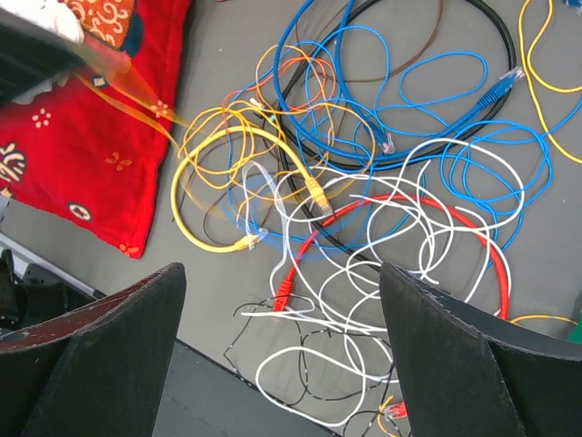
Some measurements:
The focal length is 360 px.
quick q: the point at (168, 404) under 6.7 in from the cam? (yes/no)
No.
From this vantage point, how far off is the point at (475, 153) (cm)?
34
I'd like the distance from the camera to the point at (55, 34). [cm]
23
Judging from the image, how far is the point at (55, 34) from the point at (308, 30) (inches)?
12
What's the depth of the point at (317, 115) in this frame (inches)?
16
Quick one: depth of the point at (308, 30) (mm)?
439
